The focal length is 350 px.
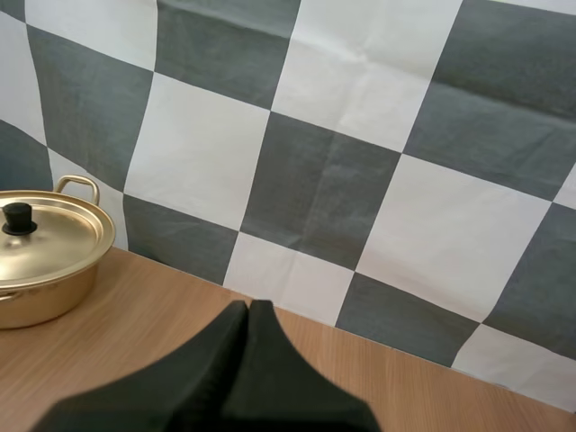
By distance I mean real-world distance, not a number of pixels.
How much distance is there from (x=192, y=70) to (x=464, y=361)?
19.34 inches

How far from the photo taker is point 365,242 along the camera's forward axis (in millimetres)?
422

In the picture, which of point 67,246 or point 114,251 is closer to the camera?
point 67,246

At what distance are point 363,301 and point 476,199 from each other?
0.18 meters

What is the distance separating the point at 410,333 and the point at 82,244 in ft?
1.30

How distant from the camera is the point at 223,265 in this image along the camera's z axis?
461 millimetres

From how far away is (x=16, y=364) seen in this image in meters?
0.30

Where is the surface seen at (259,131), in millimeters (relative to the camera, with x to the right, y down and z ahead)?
(-36, -104, 414)

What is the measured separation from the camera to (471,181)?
37.0 centimetres

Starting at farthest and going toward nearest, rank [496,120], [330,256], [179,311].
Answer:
[330,256], [179,311], [496,120]

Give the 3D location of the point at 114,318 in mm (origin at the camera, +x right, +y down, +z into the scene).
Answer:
(-189, 107, 374)

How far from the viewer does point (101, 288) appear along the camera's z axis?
0.41 m

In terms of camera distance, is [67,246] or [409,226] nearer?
[67,246]

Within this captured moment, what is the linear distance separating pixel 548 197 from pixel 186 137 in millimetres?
409

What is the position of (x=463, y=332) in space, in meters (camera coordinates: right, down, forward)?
(0.210, 0.138, 0.421)

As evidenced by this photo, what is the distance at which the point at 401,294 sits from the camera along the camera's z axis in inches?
16.85

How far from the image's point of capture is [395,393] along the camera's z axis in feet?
1.27

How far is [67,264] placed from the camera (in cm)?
33.2

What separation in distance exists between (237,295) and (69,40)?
14.79 inches

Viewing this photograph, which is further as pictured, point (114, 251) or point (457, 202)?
point (114, 251)

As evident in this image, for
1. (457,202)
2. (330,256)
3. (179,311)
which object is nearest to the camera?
(457,202)

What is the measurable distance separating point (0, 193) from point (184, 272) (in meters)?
0.22

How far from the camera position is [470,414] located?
389mm
